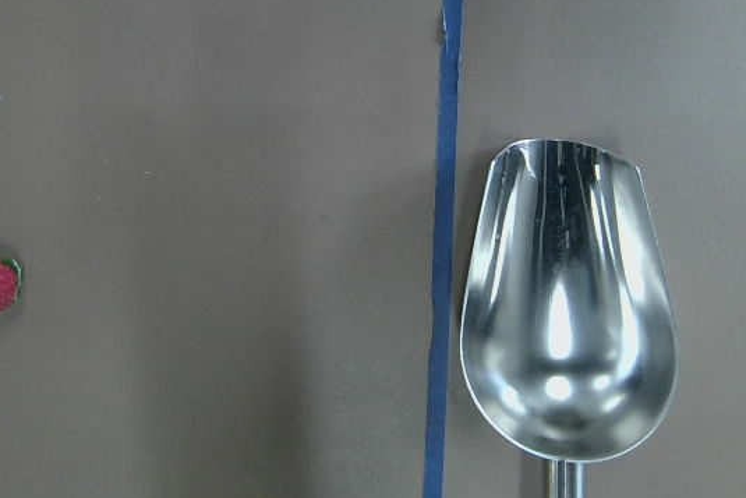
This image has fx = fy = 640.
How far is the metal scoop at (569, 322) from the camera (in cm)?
30.2
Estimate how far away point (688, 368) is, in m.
0.334
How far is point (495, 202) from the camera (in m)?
0.325
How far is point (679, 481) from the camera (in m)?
0.335
